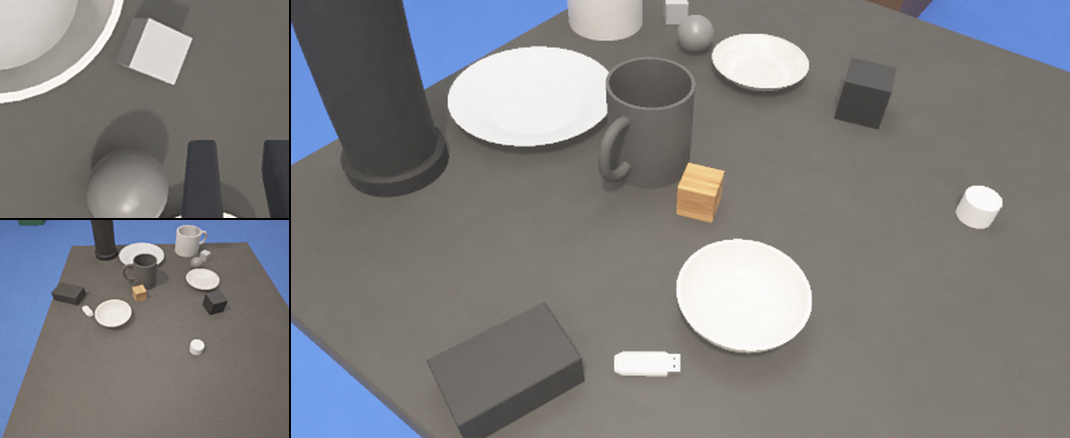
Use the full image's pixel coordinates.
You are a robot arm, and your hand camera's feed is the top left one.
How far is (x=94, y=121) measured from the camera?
24.7cm

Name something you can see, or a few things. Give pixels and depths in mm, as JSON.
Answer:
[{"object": "ball", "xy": [127, 190], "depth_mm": 217}, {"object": "cube", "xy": [153, 49], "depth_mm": 222}]

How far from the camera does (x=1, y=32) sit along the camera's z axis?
0.219 metres

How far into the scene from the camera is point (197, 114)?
26.8cm

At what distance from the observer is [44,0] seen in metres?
0.222

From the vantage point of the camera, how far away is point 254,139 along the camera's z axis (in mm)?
285

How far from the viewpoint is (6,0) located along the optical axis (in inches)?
8.54

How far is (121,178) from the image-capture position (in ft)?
0.716
